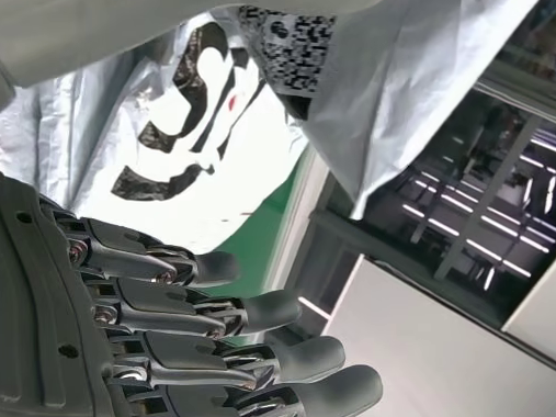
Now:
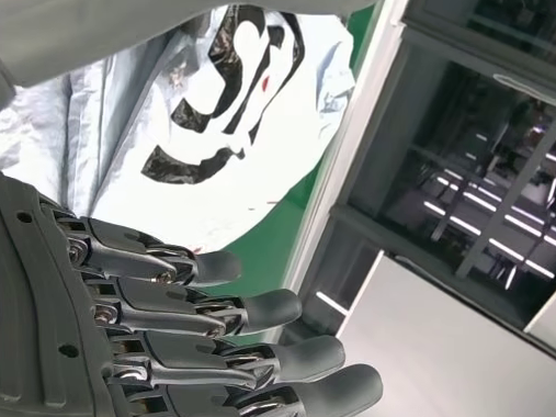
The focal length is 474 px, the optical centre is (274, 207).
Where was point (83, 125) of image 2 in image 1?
[53, 147]
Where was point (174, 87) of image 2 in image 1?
[141, 110]
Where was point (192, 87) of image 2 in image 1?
[157, 110]
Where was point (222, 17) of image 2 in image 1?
[185, 44]
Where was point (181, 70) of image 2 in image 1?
[147, 95]
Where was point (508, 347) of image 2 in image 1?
[487, 347]
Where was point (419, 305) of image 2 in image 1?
[400, 307]
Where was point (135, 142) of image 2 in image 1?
[104, 163]
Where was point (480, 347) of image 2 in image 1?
[461, 347]
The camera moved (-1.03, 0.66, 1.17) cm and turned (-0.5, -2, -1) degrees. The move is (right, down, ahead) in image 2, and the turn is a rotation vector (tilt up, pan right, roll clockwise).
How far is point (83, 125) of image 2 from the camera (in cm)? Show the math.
Match in image 1: (53, 147)
Lens distortion: small
Without the rotation = (53, 147) rotated by (0.5, 2, 1) degrees = (74, 140)
Parallax in y = 140 - 125 = 15 px
Pixels from centre = 140 - 207 = -67 px
Depth = (focal length * move down - pixels from centre * move ahead) / parallax = (474 * 0.66 - (-67) * 1.17) / 15 = (312.84 - (-78.39)) / 15 = 391.23 / 15 = 26.1 cm
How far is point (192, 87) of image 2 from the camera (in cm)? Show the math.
Match in image 1: (157, 110)
Lens distortion: small
Without the rotation = (157, 110) rotated by (0.5, 2, 1) degrees = (176, 105)
Parallax in y = 105 - 87 = 18 px
Pixels from centre = 105 - 207 = -102 px
Depth = (focal length * move down - pixels from centre * move ahead) / parallax = (474 * 0.66 - (-102) * 1.17) / 18 = (312.84 - (-119.34)) / 18 = 432.18 / 18 = 24.0 cm
